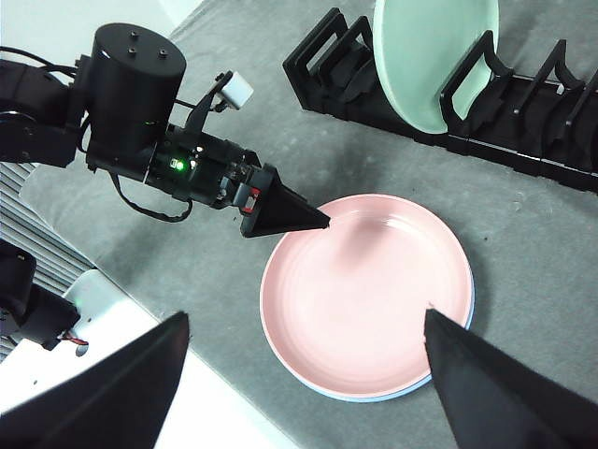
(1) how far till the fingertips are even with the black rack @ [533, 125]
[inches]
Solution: 12.9
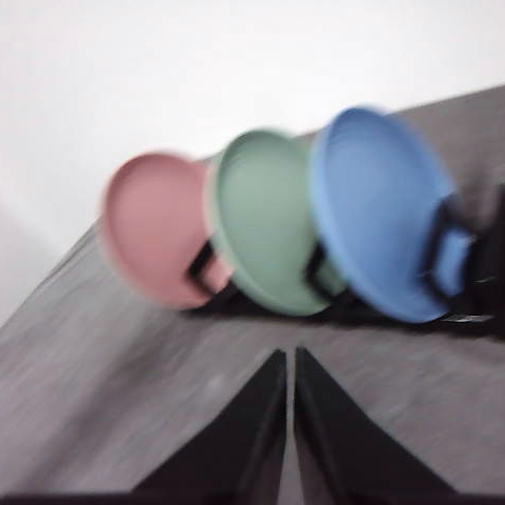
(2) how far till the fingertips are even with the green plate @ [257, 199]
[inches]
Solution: 14.2
